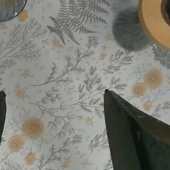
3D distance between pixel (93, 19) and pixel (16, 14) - 150 mm.
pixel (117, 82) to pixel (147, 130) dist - 395 mm.
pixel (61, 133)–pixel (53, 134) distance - 15 mm.
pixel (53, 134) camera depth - 446 mm.
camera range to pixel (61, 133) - 450 mm.
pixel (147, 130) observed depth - 89 mm.
